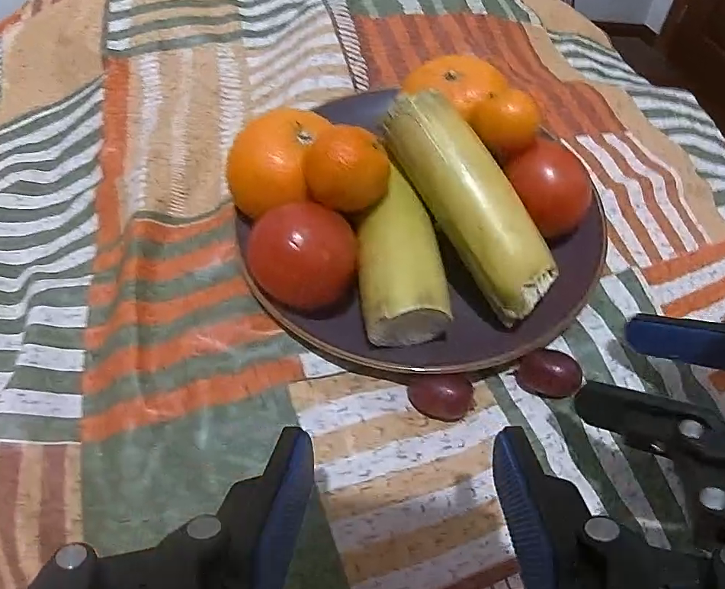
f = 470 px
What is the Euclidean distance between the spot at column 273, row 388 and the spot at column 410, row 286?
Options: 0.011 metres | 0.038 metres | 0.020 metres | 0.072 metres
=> 0.072 metres
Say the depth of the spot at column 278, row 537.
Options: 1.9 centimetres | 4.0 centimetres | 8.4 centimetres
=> 8.4 centimetres
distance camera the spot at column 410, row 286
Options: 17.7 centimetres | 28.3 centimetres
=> 17.7 centimetres
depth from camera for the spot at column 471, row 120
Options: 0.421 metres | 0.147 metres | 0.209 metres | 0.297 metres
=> 0.209 metres
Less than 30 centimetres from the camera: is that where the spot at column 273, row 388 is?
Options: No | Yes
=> Yes
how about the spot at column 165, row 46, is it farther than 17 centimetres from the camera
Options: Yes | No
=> Yes
